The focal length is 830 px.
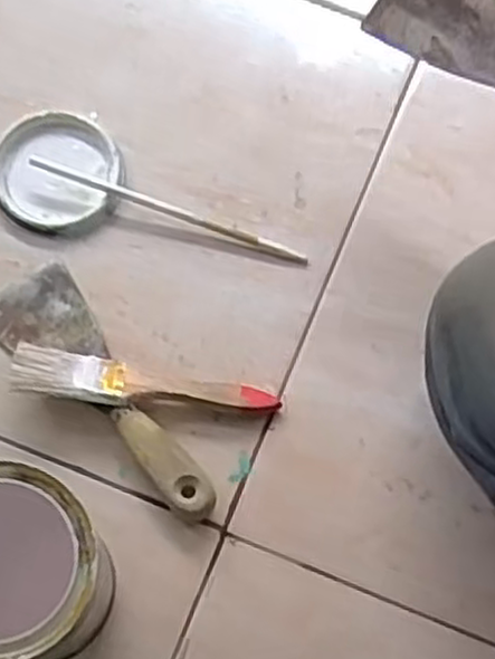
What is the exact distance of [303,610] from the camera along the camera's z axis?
0.51 metres

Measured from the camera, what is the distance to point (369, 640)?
0.51 m

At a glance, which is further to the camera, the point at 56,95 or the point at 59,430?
the point at 56,95

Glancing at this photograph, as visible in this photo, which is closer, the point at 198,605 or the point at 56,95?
the point at 198,605

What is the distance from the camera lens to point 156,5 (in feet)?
2.19

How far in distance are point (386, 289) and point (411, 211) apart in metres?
0.07

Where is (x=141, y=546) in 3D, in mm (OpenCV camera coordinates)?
(-67, 138, 515)

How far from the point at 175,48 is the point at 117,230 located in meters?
0.15

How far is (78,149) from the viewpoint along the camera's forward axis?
618mm

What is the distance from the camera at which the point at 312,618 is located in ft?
1.67

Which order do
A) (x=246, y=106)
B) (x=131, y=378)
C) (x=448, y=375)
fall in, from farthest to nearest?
(x=246, y=106) > (x=131, y=378) > (x=448, y=375)

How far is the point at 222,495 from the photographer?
1.743ft

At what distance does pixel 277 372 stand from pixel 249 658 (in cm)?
18.9

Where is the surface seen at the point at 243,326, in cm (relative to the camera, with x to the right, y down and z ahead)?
(-0.3, -0.1, 57.8)

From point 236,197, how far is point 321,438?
18.4 cm

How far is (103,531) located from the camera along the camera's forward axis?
518 millimetres

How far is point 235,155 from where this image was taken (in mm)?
627

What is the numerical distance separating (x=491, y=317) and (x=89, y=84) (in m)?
0.35

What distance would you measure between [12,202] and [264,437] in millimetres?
243

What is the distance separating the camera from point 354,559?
525 mm

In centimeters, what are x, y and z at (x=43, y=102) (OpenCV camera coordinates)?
(-15.0, -16.3, 63.7)

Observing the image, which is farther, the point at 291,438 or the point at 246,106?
the point at 246,106

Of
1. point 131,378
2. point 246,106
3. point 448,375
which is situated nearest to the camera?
point 448,375
